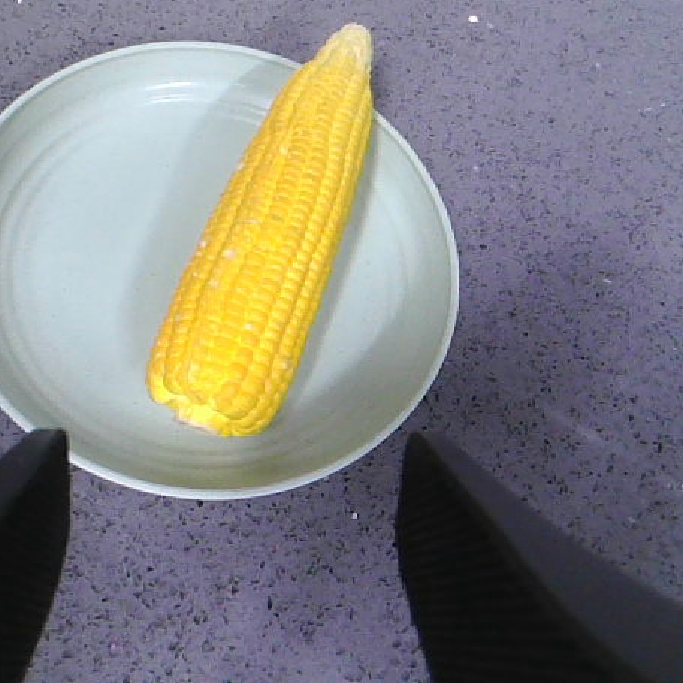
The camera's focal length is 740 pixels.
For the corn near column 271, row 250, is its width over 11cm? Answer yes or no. no
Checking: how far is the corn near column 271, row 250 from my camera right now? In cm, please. It's 25.1cm away.
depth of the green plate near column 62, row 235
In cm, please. About 29.1cm.
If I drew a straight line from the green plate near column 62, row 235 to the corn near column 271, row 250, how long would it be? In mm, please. About 91mm apart.
